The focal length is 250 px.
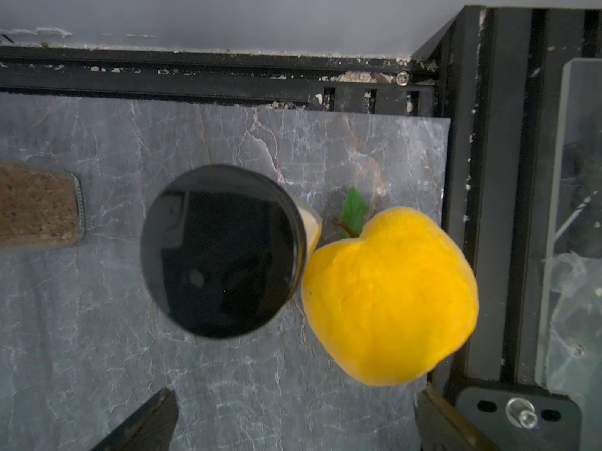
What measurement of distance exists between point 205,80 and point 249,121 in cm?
8.6

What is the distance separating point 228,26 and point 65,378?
272mm

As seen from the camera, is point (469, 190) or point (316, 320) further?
point (469, 190)

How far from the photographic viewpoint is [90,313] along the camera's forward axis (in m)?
0.18

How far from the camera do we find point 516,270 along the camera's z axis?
0.516ft

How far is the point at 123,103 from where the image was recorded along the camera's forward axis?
17.5cm

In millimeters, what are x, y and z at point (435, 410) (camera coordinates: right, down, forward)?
(41, 53, 78)

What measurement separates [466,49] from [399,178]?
0.09 m

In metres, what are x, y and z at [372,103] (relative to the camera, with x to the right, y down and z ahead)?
(0.053, -0.084, 0.188)

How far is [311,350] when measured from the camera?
0.17 meters

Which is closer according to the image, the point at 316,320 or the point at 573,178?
the point at 316,320

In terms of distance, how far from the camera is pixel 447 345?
0.10m

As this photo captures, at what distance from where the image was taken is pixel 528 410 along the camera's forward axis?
14.4 centimetres

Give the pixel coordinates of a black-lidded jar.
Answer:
(221, 254)

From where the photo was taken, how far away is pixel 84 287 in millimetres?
180

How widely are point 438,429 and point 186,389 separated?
0.16 metres

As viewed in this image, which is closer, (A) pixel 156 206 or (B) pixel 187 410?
(A) pixel 156 206

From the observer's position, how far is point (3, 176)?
0.13m

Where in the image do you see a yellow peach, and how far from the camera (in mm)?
(389, 296), 98 mm
